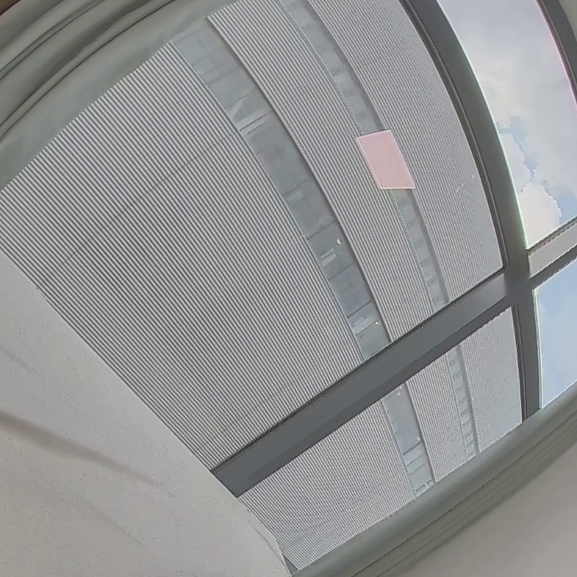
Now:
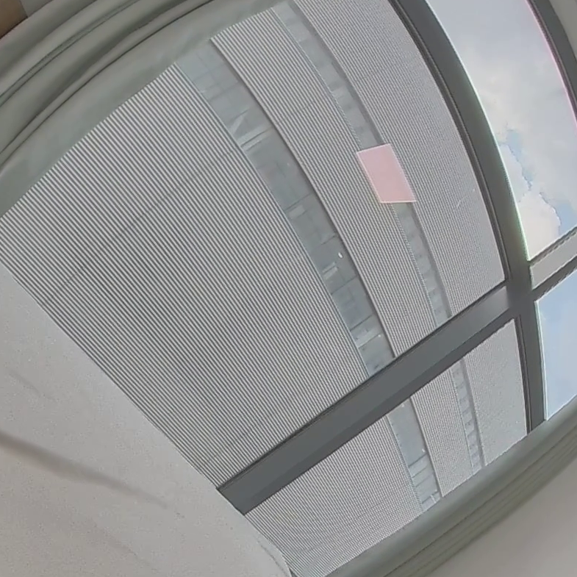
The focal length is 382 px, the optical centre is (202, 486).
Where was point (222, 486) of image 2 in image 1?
[215, 469]
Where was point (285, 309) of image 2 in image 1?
[281, 292]
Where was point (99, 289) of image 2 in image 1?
[93, 269]
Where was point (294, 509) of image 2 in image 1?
[287, 494]
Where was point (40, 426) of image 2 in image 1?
[31, 403]
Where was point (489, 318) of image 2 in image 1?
[486, 305]
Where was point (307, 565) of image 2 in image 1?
[299, 548]
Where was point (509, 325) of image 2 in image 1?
[505, 313]
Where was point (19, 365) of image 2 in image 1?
[11, 343]
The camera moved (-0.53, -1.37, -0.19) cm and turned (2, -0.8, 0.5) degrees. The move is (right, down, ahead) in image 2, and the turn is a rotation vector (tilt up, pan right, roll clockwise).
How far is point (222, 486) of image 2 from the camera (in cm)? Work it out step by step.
Match in image 1: (215, 469)
Lens distortion: small
Without the rotation = (215, 469) rotated by (-2, 0.8, -0.5) degrees = (220, 482)
Parallax in y = 482 - 486 = -4 px, too small to triangulate
Estimated depth ~ 163.7 cm
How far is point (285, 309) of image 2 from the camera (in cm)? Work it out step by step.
Match in image 1: (281, 292)
Lens distortion: too large to triangulate
Estimated depth ~ 123.8 cm
